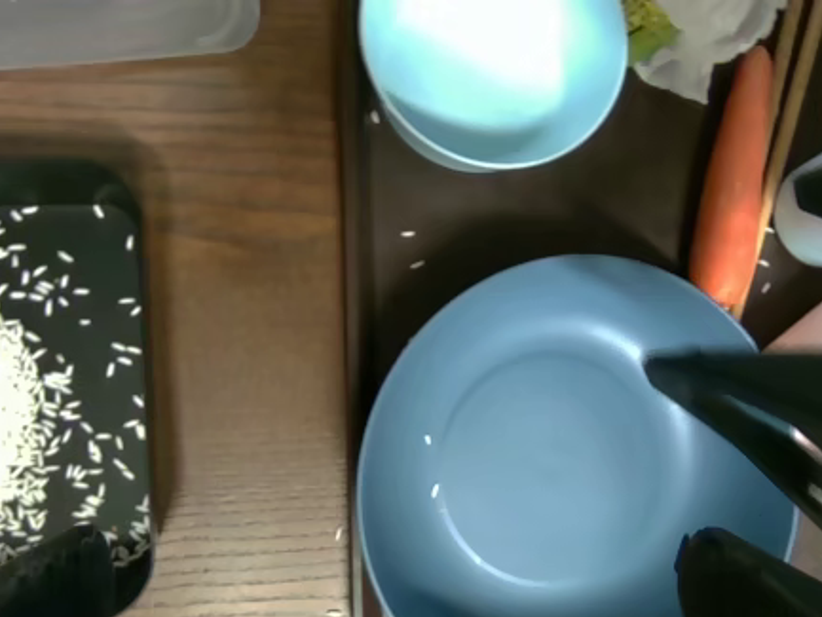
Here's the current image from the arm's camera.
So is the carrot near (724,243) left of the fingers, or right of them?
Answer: right
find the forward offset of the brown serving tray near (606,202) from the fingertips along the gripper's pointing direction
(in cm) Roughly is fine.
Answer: 25
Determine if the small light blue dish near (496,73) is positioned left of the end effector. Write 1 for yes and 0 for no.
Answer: 0
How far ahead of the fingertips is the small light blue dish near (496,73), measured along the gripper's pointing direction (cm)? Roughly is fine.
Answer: 26
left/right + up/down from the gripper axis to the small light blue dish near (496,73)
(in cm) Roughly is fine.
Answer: 5 right, then 6 up
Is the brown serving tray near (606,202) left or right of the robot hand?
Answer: right
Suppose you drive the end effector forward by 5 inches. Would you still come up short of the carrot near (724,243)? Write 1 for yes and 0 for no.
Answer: 1
